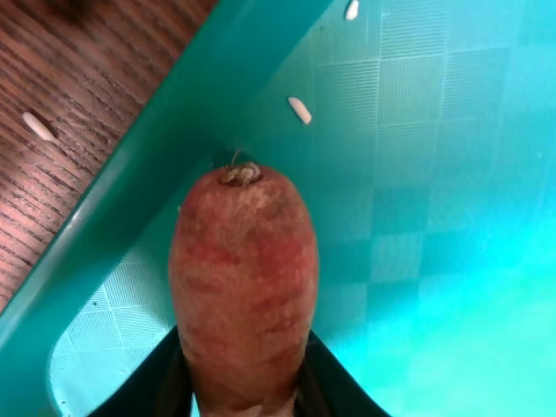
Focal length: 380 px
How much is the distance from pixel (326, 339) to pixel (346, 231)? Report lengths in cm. 3.3
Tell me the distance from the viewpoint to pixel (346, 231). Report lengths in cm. 8.8
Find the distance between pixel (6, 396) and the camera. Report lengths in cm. 8.4
